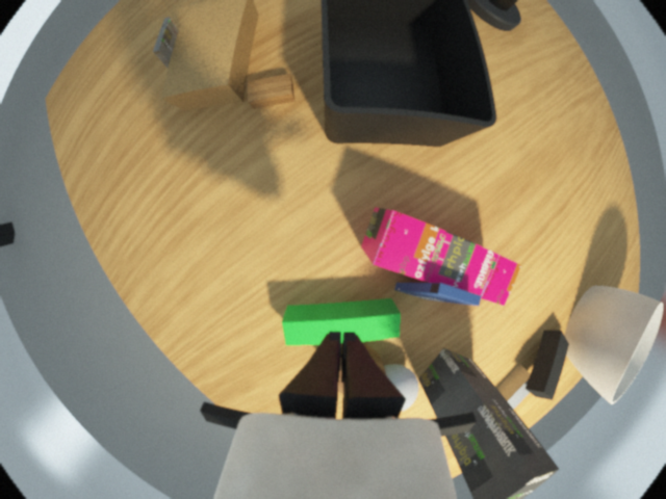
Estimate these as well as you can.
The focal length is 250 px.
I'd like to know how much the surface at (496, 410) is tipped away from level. 90 degrees
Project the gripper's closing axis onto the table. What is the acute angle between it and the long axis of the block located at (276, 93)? 9 degrees
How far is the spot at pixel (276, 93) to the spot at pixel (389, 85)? 11 centimetres
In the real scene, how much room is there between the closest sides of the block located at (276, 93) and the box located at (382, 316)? 20 centimetres
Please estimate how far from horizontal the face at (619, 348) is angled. 88 degrees
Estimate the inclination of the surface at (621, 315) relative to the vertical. 4 degrees
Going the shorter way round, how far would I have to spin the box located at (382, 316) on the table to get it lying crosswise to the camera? 4 degrees
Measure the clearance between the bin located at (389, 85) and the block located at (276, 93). 3 centimetres
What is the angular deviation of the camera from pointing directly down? 12 degrees
